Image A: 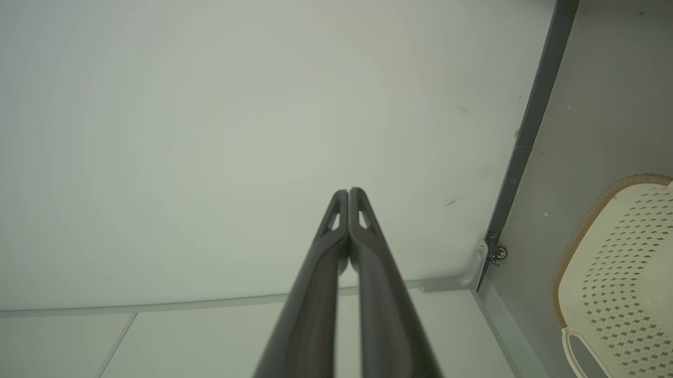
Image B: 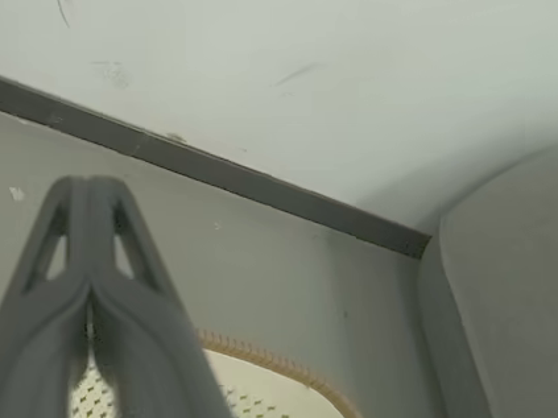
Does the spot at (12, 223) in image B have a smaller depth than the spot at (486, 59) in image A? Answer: no
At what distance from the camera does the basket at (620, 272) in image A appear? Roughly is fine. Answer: 39 cm
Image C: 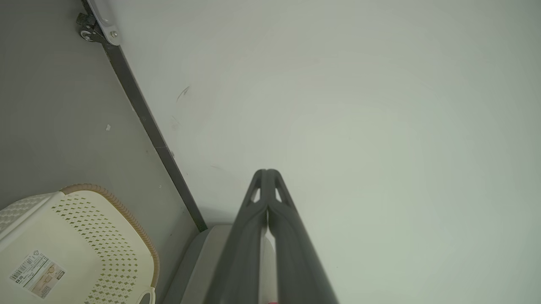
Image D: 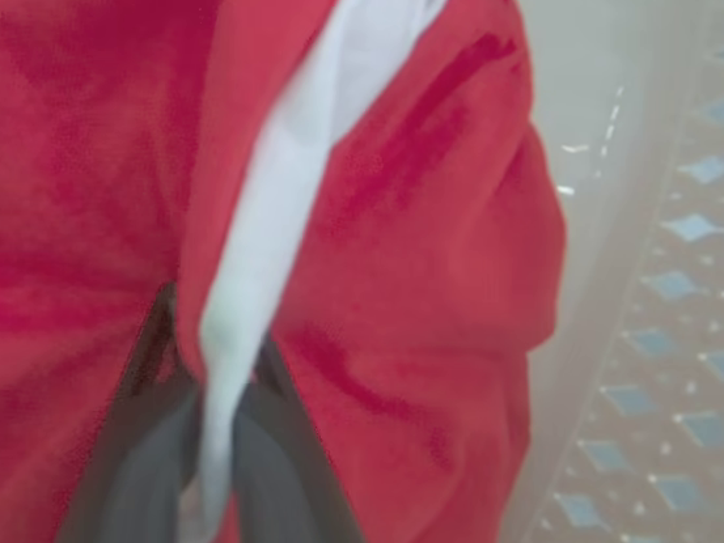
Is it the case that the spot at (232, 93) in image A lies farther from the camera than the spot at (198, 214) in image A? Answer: no
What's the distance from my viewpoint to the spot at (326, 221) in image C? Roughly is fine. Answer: 78 cm
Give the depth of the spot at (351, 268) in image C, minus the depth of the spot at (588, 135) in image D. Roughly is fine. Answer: 77 cm
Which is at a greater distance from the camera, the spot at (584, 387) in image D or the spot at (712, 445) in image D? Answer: the spot at (584, 387) in image D
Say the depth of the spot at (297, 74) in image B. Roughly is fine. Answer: 70 cm
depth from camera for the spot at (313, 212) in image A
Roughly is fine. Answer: 71 cm
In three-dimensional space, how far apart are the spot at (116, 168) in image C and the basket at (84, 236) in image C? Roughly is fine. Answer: 18 cm
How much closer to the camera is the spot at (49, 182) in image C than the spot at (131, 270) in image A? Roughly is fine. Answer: 41 cm
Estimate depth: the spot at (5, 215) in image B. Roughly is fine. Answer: 62 cm
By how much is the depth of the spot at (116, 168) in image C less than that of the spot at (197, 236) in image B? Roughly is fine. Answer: 22 cm
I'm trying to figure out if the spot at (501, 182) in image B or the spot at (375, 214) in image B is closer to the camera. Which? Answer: the spot at (501, 182) in image B
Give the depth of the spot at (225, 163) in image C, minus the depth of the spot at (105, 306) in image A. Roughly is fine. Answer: -20 cm
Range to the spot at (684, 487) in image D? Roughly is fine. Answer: 12 cm
